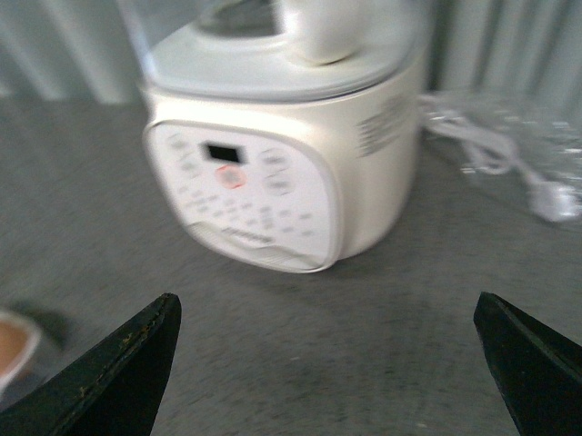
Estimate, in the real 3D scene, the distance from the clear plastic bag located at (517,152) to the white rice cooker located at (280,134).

about 28.5 cm

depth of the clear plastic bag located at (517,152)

about 36.5 cm

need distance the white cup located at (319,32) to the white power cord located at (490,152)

about 27.2 cm

